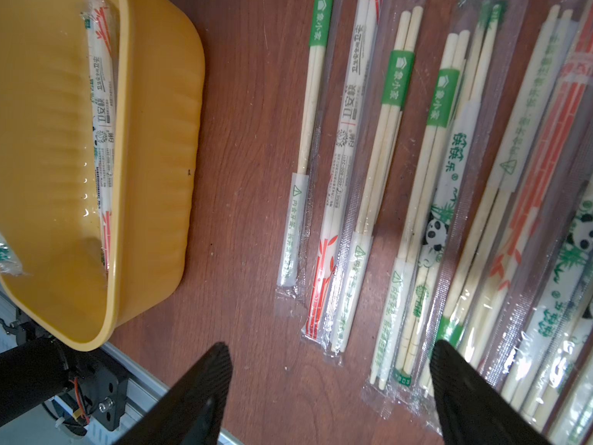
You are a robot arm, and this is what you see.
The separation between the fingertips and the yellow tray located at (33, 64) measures 33 cm.
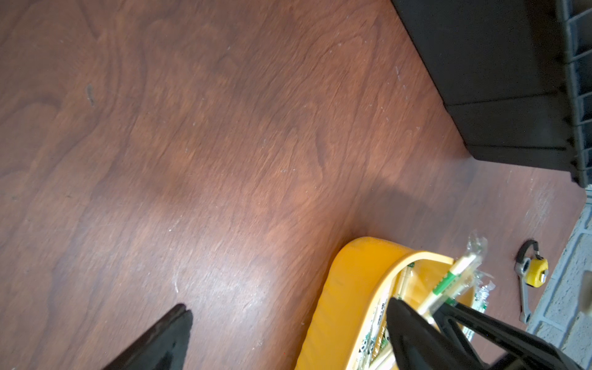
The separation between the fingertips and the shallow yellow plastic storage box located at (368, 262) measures 10 cm.
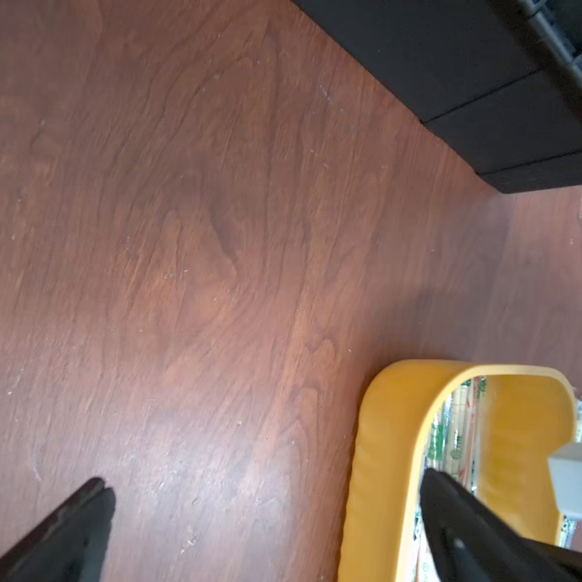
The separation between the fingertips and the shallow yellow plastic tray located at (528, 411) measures 27 cm.
